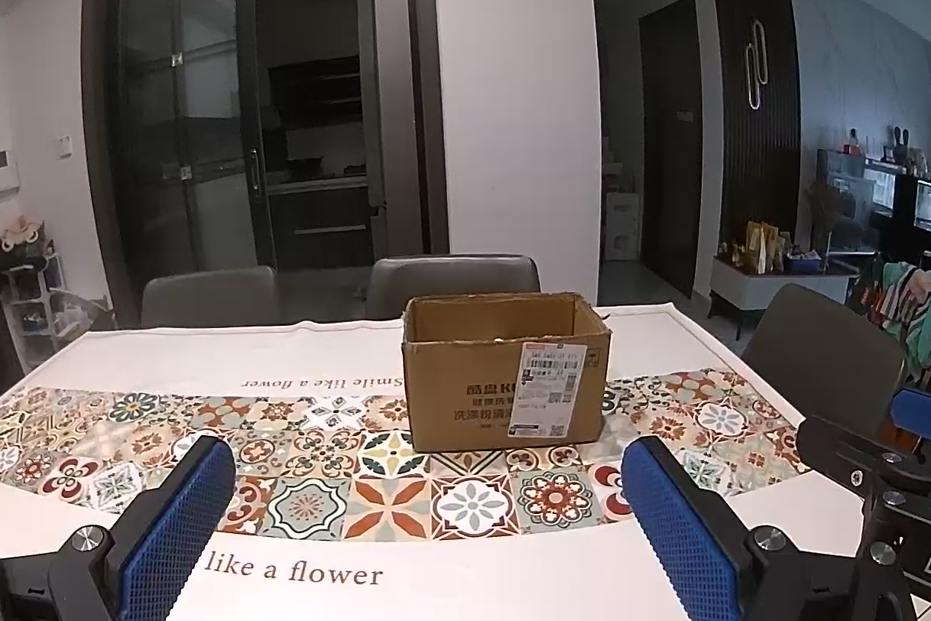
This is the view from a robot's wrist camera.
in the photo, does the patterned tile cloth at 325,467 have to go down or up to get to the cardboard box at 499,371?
up

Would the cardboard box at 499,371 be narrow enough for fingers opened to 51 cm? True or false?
True.

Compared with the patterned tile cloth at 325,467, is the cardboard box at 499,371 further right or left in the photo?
right

